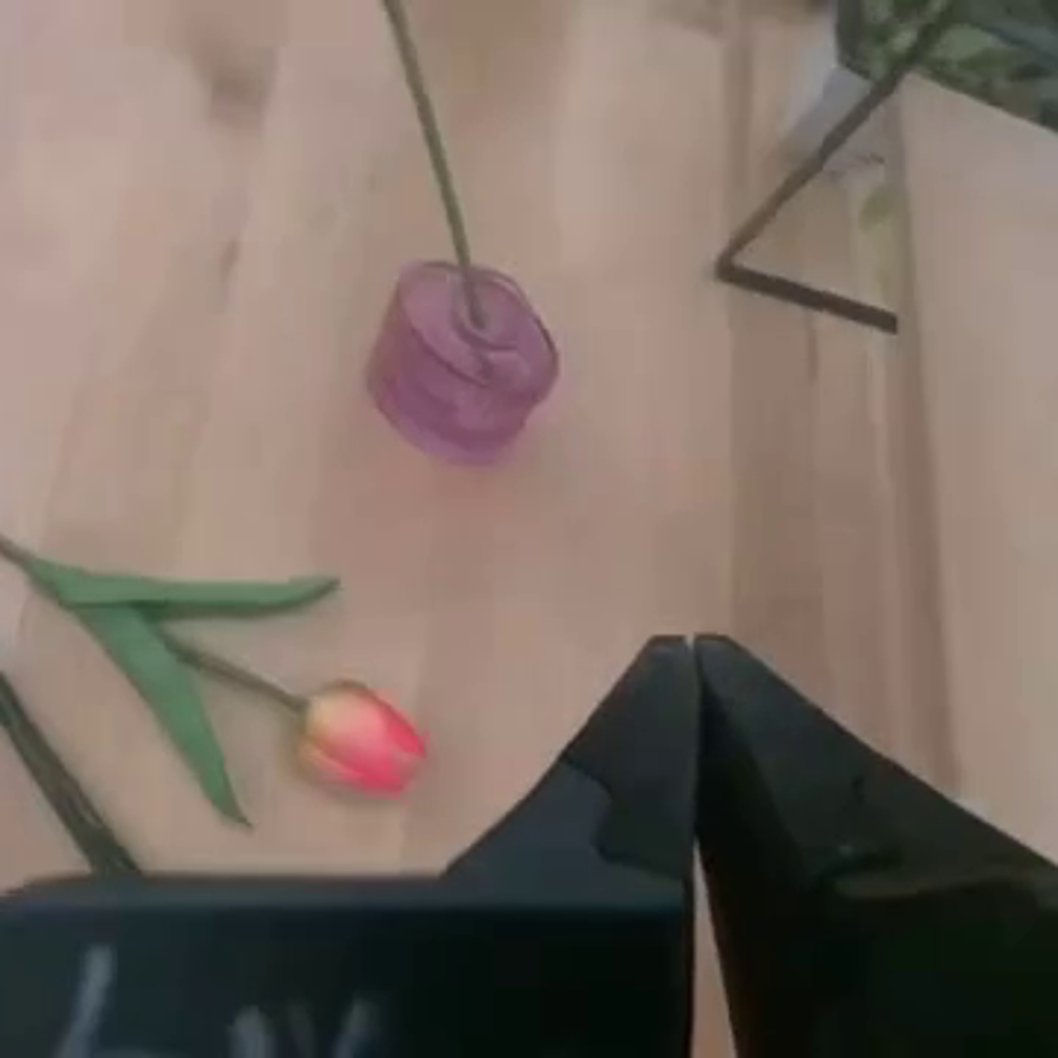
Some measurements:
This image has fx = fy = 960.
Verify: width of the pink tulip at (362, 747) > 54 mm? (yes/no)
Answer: No
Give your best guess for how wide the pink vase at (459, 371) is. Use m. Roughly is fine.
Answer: 0.07 m
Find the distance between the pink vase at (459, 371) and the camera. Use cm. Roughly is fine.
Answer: 35 cm
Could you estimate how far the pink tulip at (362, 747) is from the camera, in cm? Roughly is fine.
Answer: 32 cm
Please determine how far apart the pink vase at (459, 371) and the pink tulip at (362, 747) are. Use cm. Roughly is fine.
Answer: 14 cm
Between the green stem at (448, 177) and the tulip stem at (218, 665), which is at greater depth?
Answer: The green stem
